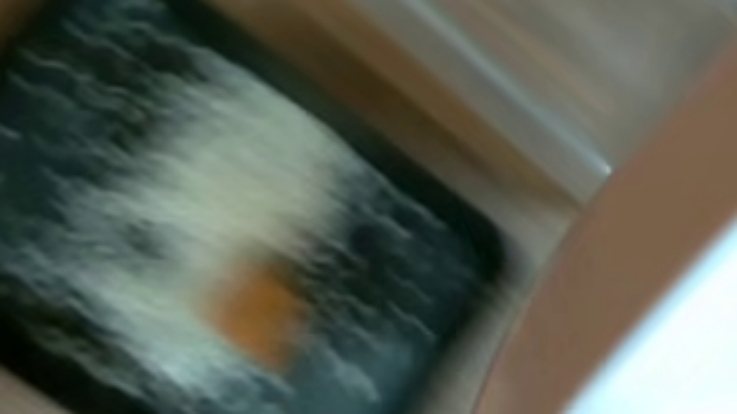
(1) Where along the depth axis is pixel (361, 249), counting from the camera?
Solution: 40.9 cm.
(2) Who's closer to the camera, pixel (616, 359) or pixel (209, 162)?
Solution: Pixel (616, 359).
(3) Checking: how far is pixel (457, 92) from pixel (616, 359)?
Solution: 36.8 cm.
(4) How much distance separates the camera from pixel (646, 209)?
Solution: 6.5 cm.
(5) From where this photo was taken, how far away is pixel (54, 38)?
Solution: 38.7 cm.
